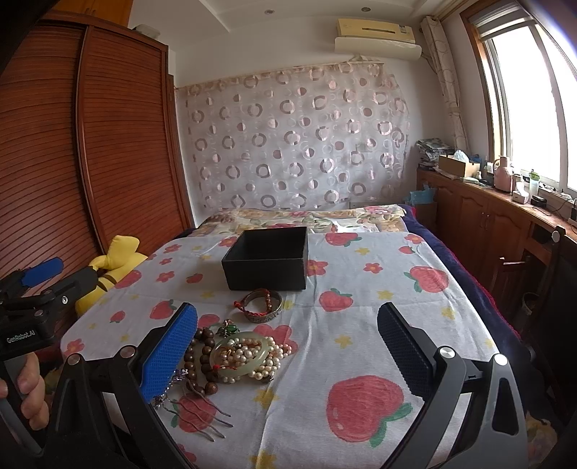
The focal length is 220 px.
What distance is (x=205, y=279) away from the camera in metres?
0.392

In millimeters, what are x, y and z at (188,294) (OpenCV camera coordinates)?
(-171, 89, 350)

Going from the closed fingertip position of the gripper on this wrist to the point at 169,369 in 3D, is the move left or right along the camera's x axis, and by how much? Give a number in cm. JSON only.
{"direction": "left", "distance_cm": 4.9}

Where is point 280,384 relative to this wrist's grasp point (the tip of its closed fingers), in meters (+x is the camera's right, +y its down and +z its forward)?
(-0.009, 0.107, 0.065)

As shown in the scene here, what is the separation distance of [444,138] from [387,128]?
673mm

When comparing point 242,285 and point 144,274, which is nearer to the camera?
point 242,285

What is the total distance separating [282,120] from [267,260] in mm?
1986

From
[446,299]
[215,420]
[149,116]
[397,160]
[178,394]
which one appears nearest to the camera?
[215,420]

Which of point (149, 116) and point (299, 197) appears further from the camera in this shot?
point (299, 197)

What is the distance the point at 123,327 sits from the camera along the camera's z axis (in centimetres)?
27.0

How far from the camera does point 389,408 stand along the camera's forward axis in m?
0.147

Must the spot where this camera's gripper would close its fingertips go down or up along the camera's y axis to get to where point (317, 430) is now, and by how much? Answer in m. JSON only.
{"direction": "down", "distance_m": 0.127}

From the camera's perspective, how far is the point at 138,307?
318 millimetres

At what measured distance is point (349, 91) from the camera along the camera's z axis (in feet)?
5.547

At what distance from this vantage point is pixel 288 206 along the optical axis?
2264mm

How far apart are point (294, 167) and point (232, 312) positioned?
1980 mm

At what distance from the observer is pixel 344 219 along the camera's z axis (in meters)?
1.354

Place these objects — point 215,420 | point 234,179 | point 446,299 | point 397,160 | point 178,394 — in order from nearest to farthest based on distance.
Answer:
point 215,420 < point 178,394 < point 446,299 < point 397,160 < point 234,179

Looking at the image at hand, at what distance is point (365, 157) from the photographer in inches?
76.75

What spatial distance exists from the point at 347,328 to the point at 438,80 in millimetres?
2636

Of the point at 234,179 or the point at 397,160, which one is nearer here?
the point at 397,160

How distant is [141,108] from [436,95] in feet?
8.422

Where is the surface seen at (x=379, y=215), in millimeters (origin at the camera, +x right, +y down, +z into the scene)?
(575, -175, 1304)

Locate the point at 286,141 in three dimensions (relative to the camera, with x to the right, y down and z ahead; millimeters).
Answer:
(-9, -974, 1988)

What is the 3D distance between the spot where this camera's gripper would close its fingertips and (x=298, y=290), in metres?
0.213

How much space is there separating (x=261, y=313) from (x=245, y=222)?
1.173 metres

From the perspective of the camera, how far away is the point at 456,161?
1.254m
